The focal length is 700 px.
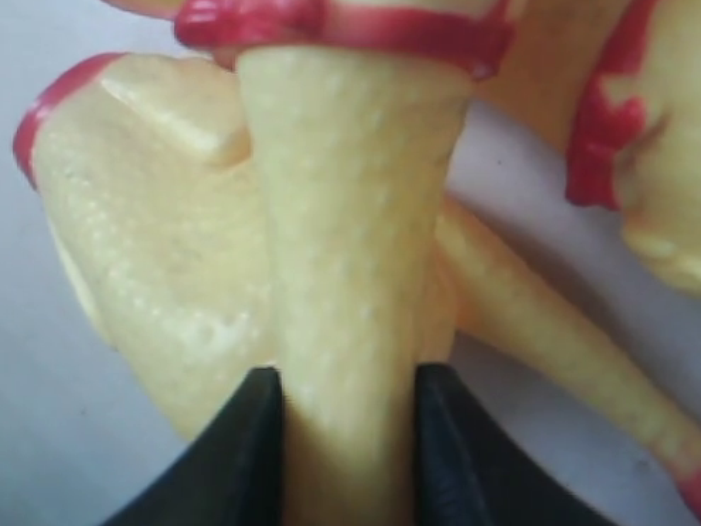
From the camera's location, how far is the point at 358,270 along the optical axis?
0.096m

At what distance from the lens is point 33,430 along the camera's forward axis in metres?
0.278

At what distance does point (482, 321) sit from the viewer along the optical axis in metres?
0.166

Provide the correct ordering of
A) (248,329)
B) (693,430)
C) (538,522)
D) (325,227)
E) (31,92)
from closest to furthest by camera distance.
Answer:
(538,522), (325,227), (248,329), (693,430), (31,92)

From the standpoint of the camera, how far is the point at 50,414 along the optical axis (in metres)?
0.273

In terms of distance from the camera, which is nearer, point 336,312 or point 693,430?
point 336,312

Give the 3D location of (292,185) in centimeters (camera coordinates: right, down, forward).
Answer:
(-0.8, -1.1, 9.4)

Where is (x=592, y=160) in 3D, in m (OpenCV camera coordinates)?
(0.046, -0.019, 0.131)

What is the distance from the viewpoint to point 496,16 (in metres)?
0.087

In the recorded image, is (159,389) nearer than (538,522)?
No

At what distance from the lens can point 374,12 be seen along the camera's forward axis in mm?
81

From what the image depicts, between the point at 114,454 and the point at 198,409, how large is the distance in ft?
0.441

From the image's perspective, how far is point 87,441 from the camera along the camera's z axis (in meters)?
0.268

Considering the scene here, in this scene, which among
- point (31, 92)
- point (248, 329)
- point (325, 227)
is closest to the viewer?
point (325, 227)

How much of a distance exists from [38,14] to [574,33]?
19.5 cm

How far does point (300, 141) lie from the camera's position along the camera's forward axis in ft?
0.297

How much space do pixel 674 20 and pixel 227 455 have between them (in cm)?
9.7

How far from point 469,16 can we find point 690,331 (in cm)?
12.8

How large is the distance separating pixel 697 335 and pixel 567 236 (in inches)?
1.57

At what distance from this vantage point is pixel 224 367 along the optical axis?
0.144 m

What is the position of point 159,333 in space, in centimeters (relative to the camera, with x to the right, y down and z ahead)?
(-4.1, 1.5, 15.1)

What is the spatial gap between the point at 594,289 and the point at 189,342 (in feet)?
0.348

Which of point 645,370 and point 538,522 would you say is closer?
point 538,522
